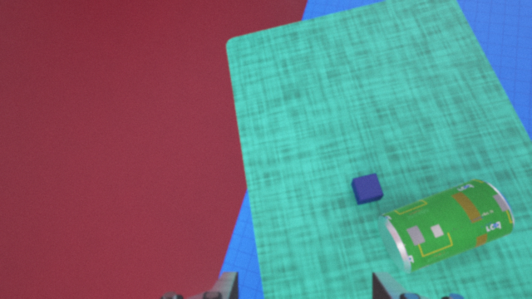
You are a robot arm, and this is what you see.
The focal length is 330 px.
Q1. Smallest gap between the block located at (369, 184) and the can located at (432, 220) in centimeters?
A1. 2.1 centimeters

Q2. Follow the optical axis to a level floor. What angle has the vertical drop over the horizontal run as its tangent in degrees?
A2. 67°

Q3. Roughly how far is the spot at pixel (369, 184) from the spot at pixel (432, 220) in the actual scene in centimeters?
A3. 8.1 centimeters

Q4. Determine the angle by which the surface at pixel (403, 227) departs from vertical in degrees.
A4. 72°

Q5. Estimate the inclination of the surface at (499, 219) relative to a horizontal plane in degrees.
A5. 28°

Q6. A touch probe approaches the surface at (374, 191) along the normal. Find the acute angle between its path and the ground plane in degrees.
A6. 89°

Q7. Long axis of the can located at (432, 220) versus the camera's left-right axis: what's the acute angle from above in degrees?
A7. 20°

